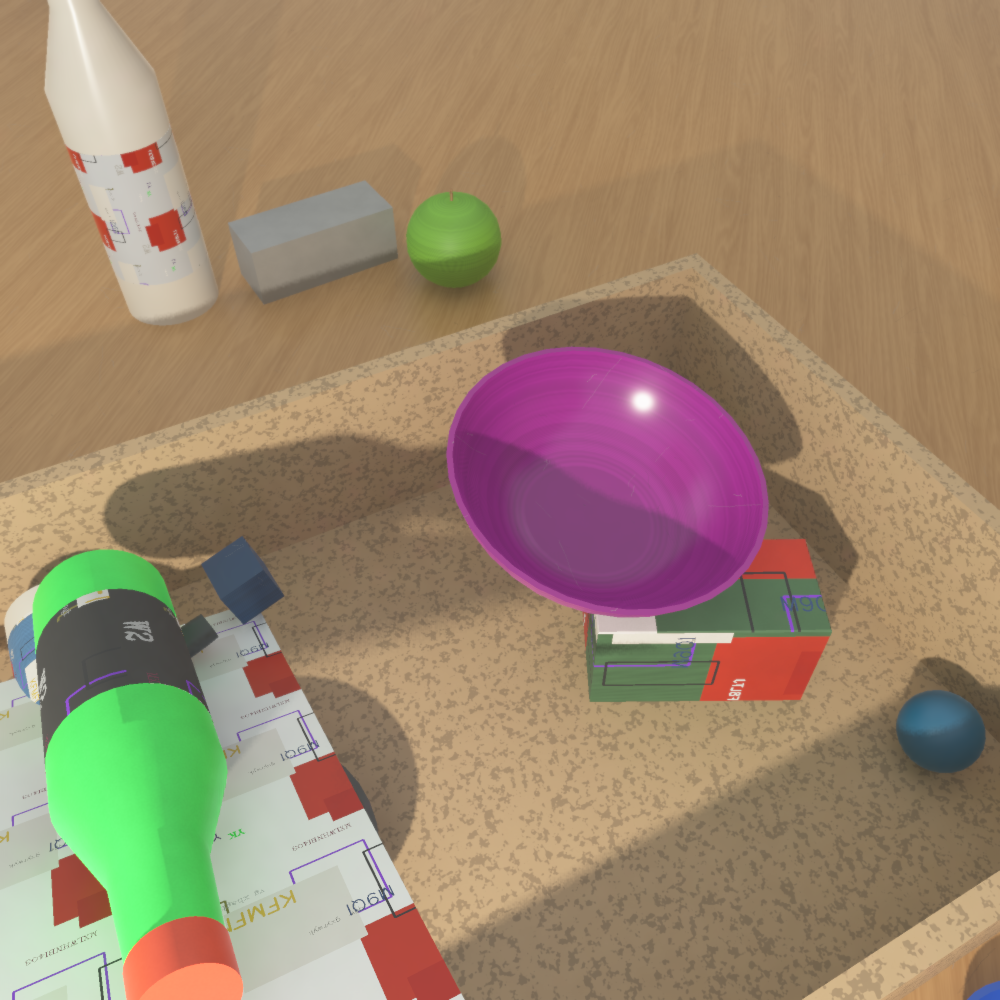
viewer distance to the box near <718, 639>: 0.472 m
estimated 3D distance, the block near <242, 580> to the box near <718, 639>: 0.248 m
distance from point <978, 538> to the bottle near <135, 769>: 0.403 m
